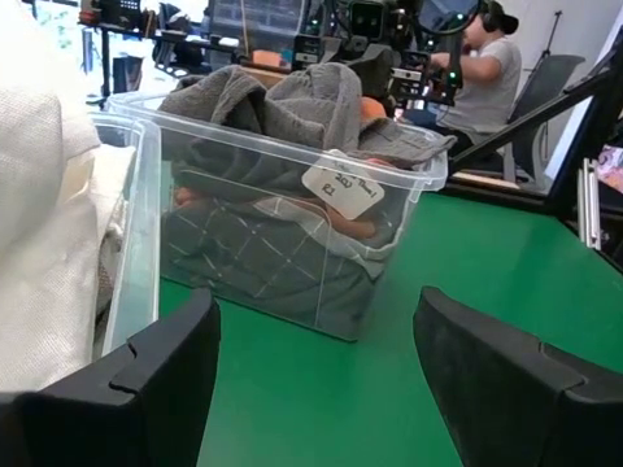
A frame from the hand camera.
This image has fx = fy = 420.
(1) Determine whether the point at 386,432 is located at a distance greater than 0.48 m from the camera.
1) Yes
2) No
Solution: 2
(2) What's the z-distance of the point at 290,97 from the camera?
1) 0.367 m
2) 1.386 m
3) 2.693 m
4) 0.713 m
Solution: 1
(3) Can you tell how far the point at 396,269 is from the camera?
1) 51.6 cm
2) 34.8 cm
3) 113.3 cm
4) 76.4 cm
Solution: 1
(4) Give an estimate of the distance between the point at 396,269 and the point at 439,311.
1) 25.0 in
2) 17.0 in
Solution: 2
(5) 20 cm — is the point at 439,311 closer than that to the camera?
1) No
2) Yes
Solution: 2
